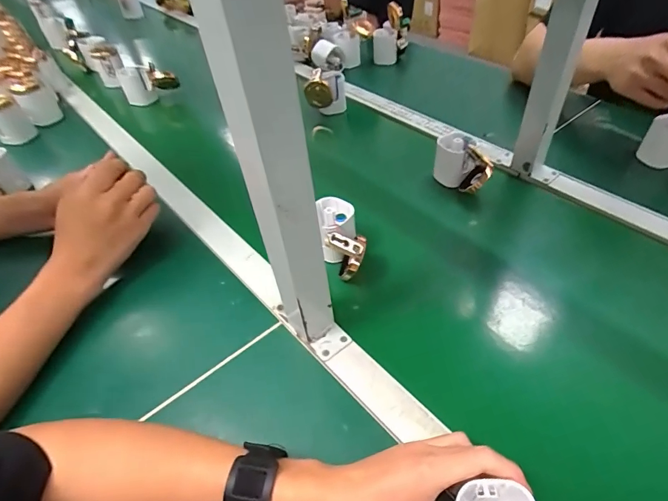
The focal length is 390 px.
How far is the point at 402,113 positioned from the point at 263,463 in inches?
27.35

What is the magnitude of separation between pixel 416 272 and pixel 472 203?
19.2cm

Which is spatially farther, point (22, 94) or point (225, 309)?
point (22, 94)

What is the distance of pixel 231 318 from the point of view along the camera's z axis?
1.542ft

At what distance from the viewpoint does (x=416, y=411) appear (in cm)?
36.0

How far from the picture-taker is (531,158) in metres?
0.59

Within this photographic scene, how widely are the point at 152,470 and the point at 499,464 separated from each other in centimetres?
25.9

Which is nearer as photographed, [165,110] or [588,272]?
[588,272]

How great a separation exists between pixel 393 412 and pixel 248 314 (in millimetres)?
203

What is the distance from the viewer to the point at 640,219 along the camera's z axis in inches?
20.16

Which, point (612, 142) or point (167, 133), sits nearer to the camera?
point (612, 142)

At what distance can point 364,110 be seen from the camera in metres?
0.83

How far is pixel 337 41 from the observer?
972 millimetres

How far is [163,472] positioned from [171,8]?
67.56 inches

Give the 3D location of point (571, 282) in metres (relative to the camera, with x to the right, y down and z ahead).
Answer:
(0.305, 0.042, 0.474)

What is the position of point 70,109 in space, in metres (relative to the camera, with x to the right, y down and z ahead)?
(-0.571, -0.304, 0.941)

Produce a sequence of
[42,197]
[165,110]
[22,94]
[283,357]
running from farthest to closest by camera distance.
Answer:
[165,110], [22,94], [42,197], [283,357]

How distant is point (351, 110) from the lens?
84.4 cm

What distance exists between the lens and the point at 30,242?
60.8 centimetres

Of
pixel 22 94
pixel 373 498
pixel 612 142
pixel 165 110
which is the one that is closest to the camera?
pixel 373 498

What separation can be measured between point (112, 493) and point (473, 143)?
58.1cm

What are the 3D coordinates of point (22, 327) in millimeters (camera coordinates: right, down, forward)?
(-339, 87, 460)

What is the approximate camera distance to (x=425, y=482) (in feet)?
0.86
